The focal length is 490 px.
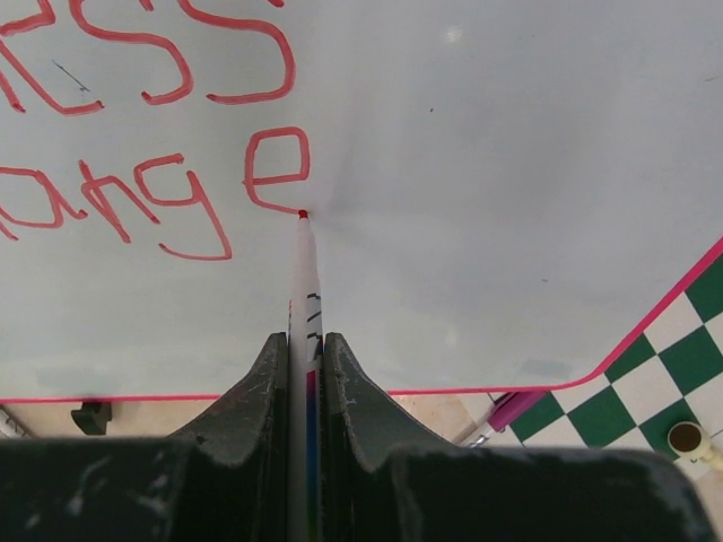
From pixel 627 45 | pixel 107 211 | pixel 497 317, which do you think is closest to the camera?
pixel 627 45

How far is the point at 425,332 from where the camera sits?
25.7 centimetres

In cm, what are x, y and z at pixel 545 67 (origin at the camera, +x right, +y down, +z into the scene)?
(5.1, -5.7, 14.0)

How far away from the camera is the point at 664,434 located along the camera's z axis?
14.10 inches

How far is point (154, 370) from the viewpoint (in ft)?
0.909

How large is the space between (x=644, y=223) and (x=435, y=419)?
0.203 m

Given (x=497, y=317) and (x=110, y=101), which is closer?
(x=110, y=101)

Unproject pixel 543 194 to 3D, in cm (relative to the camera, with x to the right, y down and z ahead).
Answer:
(6.5, -2.7, 18.0)

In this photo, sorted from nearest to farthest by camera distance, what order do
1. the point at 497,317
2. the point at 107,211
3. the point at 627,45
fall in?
the point at 627,45, the point at 107,211, the point at 497,317

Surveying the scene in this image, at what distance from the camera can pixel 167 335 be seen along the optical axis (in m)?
0.246

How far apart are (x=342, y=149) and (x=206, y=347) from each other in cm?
15.1

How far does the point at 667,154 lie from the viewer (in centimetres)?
16.8

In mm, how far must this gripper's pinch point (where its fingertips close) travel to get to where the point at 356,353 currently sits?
128

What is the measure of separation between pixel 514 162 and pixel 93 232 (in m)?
0.156

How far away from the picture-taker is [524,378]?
31.2 centimetres

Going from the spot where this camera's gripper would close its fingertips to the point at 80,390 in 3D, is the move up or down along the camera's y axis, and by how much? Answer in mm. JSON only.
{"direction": "down", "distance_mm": 54}

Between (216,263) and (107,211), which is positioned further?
(216,263)

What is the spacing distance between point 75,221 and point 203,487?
0.175 metres

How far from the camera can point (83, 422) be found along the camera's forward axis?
30.0 cm

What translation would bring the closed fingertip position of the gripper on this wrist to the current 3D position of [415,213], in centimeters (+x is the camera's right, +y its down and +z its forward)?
(3.5, -4.3, 3.6)

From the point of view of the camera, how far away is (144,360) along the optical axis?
26.8 cm

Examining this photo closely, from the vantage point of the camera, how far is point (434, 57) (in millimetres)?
135

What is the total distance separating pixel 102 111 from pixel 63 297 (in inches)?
4.45

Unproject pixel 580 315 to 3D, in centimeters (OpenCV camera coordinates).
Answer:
(10.8, 2.2, 25.1)

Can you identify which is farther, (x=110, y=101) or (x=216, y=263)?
(x=216, y=263)

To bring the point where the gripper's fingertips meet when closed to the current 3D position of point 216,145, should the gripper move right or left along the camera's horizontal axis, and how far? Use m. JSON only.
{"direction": "left", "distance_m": 0.031}

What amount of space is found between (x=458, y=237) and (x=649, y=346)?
230 millimetres
